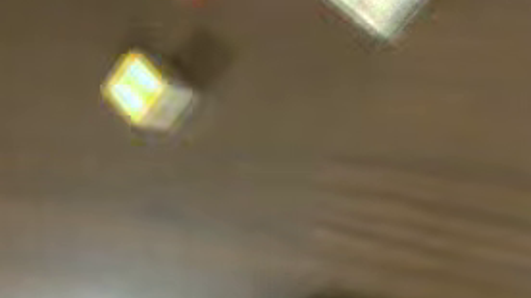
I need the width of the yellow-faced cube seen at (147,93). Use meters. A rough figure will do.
~0.05m.

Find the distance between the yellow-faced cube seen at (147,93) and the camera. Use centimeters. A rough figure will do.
~34cm.

